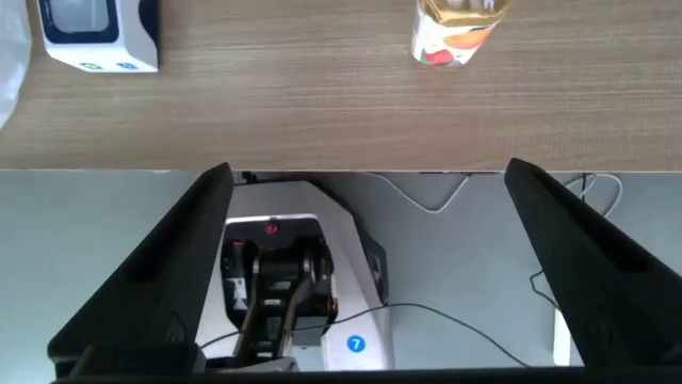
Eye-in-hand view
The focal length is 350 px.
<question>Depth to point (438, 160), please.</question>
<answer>Roughly 350 millimeters.</answer>
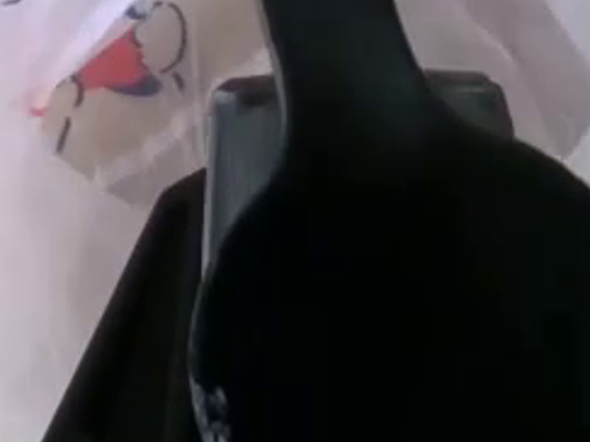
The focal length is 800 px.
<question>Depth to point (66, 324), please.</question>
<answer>Roughly 262 millimeters.</answer>
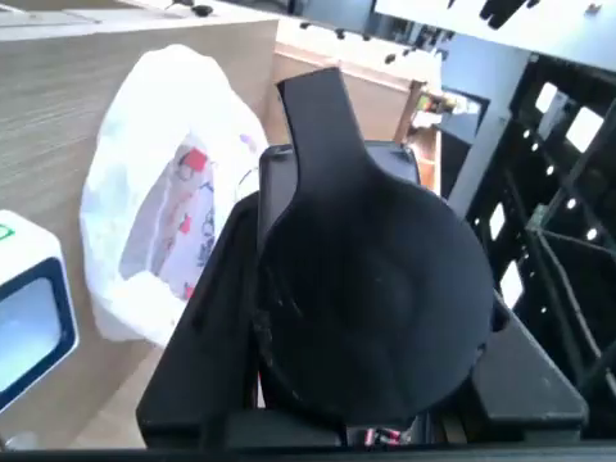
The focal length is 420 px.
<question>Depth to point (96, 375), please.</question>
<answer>Roughly 528 millimeters.</answer>
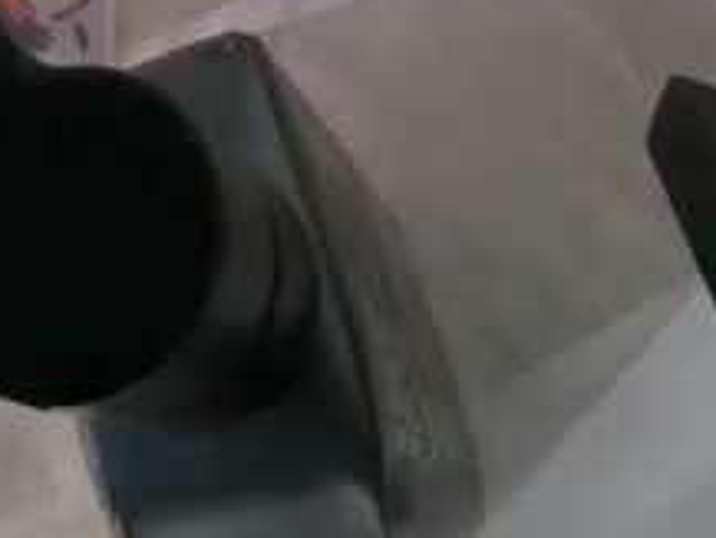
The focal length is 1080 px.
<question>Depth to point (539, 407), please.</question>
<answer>Roughly 188 millimeters.</answer>
